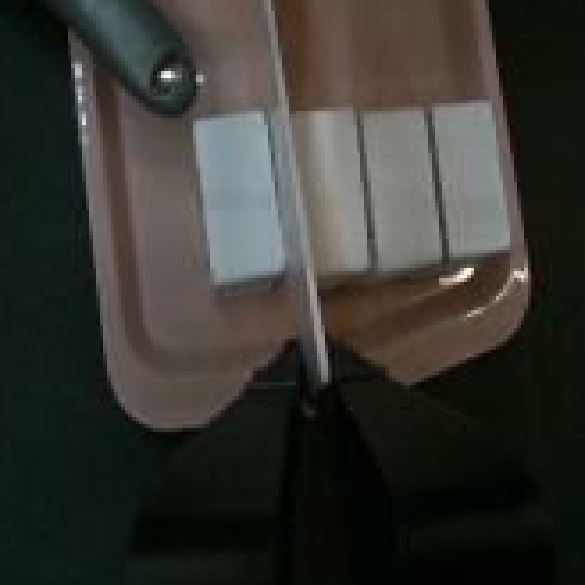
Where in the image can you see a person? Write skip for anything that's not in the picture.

skip

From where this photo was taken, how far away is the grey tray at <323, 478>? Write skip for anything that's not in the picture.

skip

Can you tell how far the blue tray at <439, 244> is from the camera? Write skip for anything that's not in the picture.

skip

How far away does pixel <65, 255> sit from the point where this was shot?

About 18.8 cm.

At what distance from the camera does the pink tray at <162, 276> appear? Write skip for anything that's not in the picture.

Approximately 18.9 cm.

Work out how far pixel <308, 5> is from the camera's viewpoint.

Maybe 20.8 cm.

